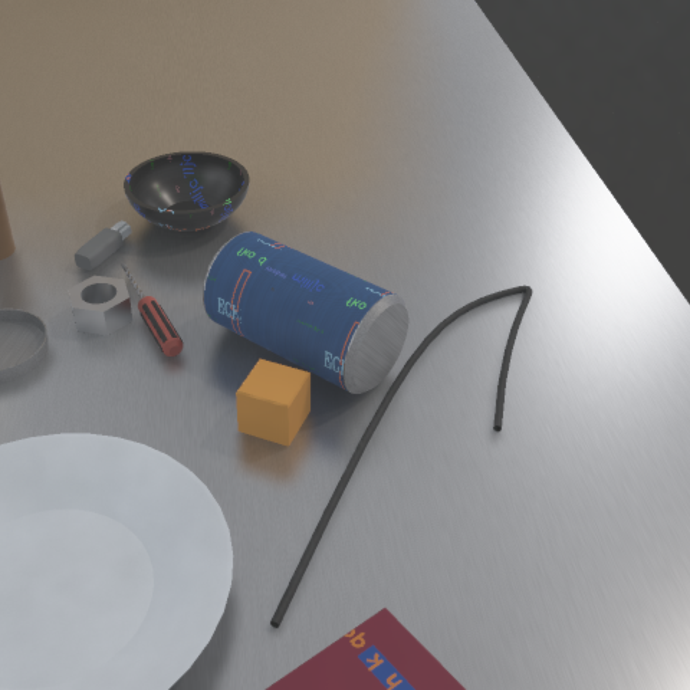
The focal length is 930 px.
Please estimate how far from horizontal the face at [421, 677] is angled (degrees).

0°

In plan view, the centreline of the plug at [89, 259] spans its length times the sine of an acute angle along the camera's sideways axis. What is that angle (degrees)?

23°

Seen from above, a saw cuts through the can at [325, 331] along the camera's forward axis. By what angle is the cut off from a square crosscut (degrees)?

36°

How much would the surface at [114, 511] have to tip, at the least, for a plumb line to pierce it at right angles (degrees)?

22°

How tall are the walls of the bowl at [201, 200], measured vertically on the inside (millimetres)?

30 millimeters

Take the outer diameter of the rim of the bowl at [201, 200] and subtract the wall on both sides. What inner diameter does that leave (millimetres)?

90 millimeters

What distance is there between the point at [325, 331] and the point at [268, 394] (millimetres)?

52 millimeters

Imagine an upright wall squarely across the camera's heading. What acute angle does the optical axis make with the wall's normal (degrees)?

39°

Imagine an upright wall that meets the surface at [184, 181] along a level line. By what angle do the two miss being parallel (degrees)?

45°

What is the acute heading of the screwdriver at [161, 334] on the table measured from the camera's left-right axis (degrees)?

62°

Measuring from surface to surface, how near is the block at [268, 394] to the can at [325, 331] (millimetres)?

11 millimeters

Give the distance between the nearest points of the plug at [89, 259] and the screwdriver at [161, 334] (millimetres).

20 millimeters

